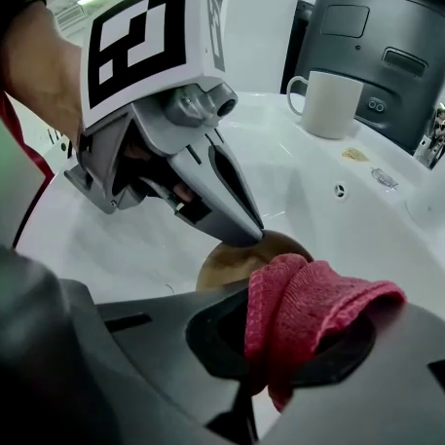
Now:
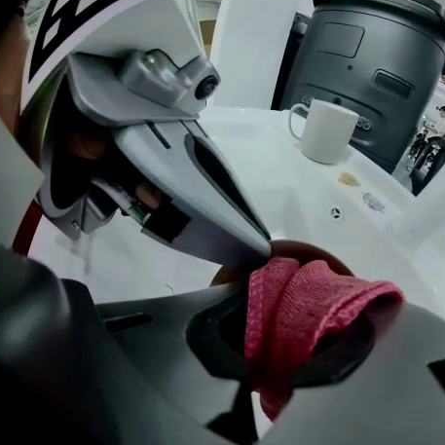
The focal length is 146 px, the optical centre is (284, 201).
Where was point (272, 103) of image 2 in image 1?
[280, 90]
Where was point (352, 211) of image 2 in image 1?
[359, 188]
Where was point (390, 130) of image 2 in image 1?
[406, 112]
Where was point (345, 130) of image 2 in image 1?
[348, 101]
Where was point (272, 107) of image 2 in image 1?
[279, 93]
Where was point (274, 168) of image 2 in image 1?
[276, 149]
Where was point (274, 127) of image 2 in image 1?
[277, 108]
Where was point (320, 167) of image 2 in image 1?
[324, 143]
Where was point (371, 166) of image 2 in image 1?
[382, 142]
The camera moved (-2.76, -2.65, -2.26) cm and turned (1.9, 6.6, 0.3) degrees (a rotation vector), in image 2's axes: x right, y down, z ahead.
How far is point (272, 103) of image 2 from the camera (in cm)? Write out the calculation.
Match in image 1: (280, 90)
Lens distortion: too large to triangulate
Depth by eye ~ 59.1 cm
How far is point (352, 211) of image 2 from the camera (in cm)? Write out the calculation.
Match in image 1: (359, 188)
Lens distortion: too large to triangulate
Depth by eye ~ 20.1 cm
